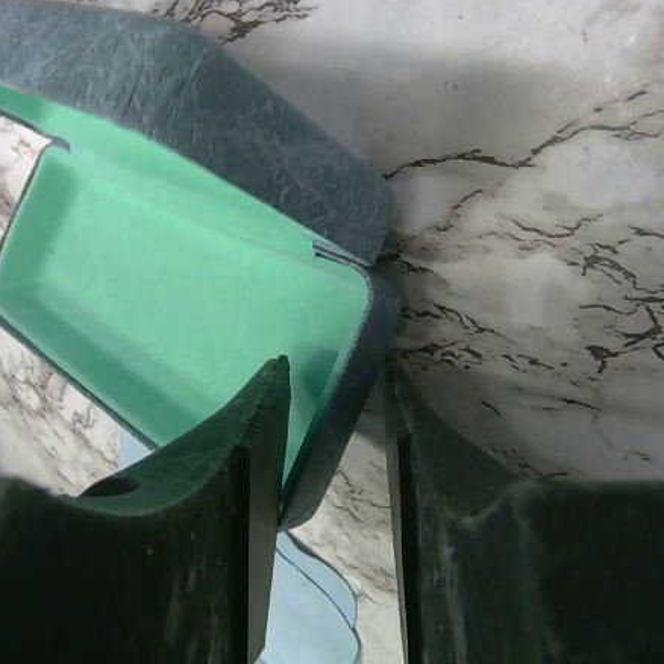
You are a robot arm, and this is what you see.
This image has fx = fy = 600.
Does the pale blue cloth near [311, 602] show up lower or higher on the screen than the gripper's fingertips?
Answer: lower
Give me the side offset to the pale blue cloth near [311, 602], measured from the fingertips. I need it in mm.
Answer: 12 millimetres to the left
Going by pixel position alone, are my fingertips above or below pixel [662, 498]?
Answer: above
